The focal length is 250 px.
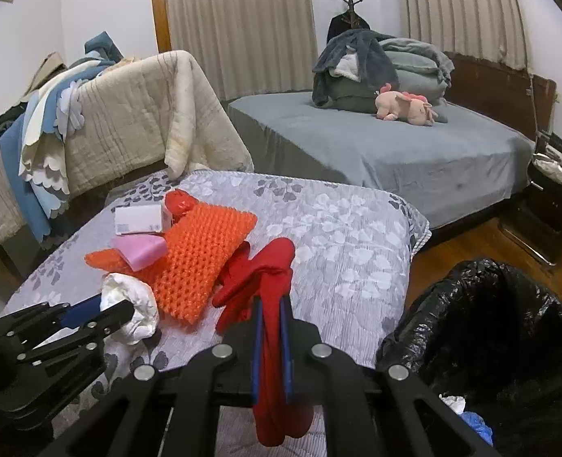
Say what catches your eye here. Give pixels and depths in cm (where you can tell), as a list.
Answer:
- black plastic bag (505, 322)
- red glove (269, 261): 13.3 cm

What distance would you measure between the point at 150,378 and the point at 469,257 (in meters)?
1.246

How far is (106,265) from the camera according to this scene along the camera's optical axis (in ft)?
0.706

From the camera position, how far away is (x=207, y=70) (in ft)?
6.560

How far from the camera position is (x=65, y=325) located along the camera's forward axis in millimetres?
131

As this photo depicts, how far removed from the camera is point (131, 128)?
0.485 metres

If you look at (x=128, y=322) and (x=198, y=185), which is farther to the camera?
(x=198, y=185)

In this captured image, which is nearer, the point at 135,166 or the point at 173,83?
the point at 173,83

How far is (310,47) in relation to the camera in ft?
7.119

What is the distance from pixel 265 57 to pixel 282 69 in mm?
230

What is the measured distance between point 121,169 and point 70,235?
9.70 inches

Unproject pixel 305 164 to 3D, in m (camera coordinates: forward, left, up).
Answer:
(0.811, -0.083, 0.212)

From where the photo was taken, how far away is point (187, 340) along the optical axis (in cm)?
20.8

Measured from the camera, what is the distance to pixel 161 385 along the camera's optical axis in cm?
6.0

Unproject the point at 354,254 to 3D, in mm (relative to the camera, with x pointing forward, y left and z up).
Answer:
(279, -85, -30)

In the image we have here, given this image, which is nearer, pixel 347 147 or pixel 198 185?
pixel 198 185

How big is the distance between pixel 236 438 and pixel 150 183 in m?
0.544

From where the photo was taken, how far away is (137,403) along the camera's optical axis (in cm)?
4.7
